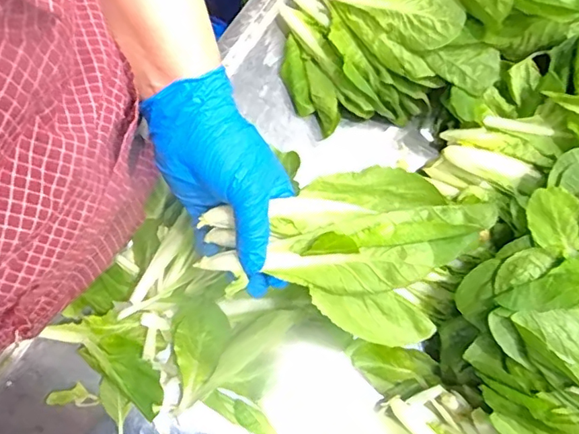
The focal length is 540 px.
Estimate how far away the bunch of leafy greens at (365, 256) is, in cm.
37.8
